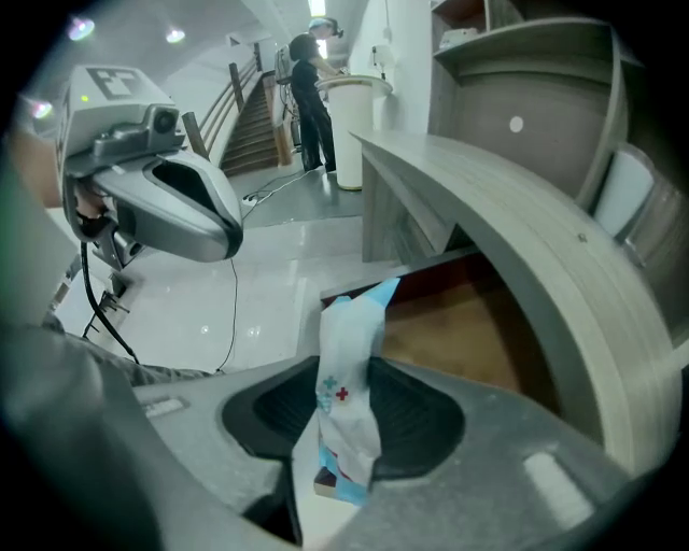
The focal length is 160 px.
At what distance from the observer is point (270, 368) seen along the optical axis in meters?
0.071

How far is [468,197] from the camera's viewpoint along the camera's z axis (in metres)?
0.068

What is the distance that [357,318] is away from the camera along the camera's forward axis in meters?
0.098

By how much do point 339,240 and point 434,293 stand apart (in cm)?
87.9

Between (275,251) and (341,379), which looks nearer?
(341,379)

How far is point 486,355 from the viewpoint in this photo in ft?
0.401

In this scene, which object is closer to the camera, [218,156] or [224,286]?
[224,286]

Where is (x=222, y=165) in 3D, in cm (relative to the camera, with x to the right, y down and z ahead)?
(-220.0, -200.2, 214.5)

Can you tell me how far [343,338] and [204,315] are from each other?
1.091 metres

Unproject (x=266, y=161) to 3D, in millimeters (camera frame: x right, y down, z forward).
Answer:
(-1234, -1797, 2074)

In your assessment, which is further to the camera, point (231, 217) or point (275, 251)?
point (275, 251)

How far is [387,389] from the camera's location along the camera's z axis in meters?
0.076

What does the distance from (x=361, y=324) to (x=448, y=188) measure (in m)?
0.093

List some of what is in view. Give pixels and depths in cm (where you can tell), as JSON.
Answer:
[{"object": "grey desk", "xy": [518, 226]}, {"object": "open desk drawer", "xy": [462, 322], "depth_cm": 15.1}]

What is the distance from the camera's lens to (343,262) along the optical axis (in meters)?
1.037

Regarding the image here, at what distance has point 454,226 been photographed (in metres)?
0.125

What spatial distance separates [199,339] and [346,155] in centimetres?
147.7

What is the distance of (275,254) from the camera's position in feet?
3.341
